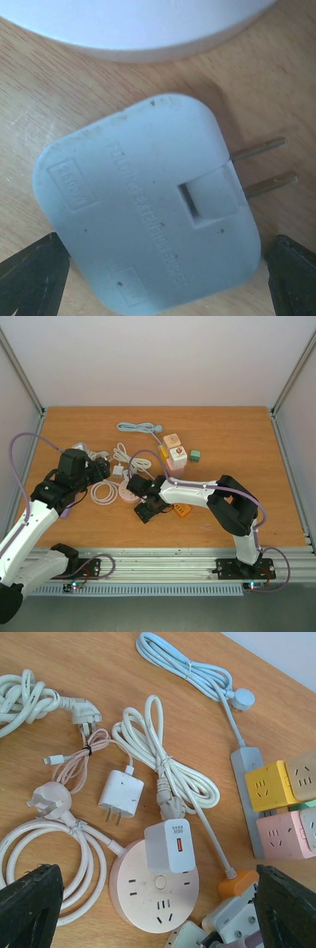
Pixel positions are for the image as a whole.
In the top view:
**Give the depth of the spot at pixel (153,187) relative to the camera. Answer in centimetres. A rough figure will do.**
7 centimetres

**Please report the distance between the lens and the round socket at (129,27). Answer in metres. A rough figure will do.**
0.05 metres

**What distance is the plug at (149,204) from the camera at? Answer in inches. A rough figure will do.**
3 inches

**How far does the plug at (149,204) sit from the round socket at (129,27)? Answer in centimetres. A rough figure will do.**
5 centimetres

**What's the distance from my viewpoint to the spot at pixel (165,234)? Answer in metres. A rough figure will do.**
0.08 metres

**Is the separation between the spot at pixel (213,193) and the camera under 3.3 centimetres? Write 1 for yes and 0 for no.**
0

